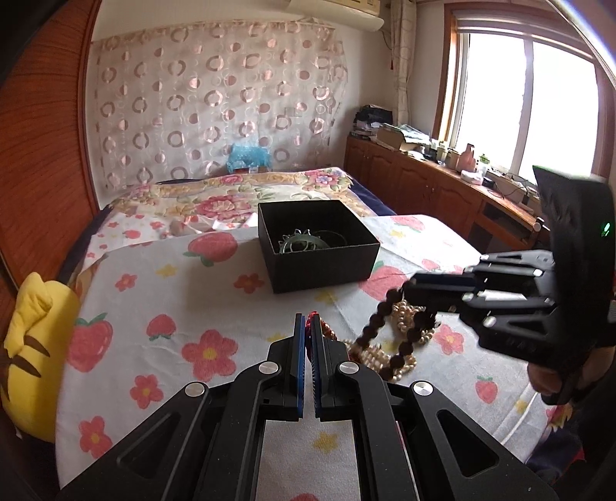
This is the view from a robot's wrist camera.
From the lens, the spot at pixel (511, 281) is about 13.2 centimetres away.
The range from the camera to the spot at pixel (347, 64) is 162.5 centimetres.
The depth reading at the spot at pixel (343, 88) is 176.3 centimetres.
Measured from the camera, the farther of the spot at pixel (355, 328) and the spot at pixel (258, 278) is the spot at pixel (258, 278).
